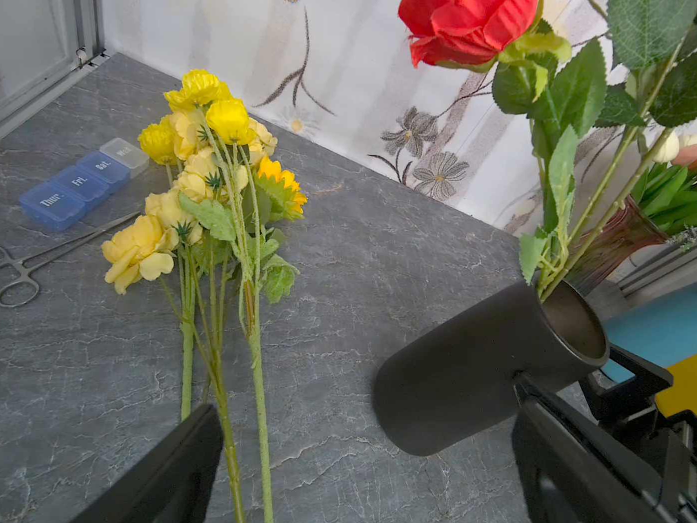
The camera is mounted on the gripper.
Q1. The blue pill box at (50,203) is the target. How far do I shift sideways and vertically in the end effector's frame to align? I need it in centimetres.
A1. 27.8 centimetres to the left, 2.5 centimetres down.

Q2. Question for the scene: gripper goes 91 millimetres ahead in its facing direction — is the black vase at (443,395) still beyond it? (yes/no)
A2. Yes.

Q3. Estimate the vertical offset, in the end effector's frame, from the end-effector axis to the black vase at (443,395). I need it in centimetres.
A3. 14.6 centimetres down.

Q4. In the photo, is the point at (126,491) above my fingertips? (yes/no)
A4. No.

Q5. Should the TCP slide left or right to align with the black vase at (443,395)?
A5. Right.

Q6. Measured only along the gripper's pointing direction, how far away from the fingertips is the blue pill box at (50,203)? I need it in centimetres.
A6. Approximately 21.5 centimetres.

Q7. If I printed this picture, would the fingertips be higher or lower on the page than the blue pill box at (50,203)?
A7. Lower.

